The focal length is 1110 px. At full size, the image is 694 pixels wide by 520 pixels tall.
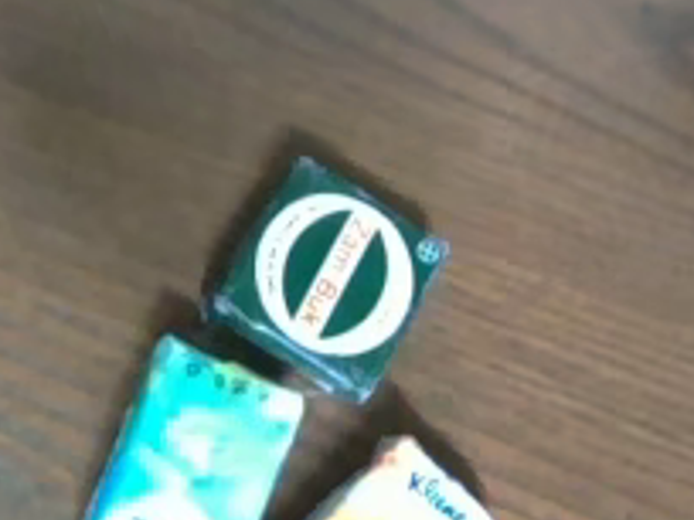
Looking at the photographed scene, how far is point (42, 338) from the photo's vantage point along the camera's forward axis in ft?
1.23

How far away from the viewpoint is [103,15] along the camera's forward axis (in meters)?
0.41

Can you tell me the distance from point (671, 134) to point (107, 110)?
8.84 inches

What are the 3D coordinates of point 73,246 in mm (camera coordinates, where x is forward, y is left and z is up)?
(385, 98, 5)

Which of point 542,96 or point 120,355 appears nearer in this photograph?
point 120,355

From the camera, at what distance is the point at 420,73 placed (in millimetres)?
445

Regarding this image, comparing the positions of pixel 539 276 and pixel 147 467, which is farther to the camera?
pixel 539 276

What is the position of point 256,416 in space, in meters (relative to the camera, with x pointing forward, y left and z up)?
(0.362, 0.030, -0.050)

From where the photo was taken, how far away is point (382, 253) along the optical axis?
39.3 centimetres

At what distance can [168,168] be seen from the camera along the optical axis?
403mm

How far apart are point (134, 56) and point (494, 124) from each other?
0.14 metres

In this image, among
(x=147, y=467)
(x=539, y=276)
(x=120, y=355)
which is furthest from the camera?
(x=539, y=276)

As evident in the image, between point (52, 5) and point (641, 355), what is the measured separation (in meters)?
0.26

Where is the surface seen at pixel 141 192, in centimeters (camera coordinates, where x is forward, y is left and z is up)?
(39.8, 7.5, 2.5)

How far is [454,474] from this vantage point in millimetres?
416

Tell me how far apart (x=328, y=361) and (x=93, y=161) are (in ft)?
0.36

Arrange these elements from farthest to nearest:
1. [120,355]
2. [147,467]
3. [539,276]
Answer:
[539,276], [120,355], [147,467]

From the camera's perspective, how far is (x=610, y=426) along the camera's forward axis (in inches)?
17.33

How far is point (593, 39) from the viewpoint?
1.552 feet

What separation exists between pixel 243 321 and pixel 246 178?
0.06 metres

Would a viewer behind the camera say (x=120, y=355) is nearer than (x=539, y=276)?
Yes

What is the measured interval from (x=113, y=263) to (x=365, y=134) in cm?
11.0

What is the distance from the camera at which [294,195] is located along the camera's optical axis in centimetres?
38.8
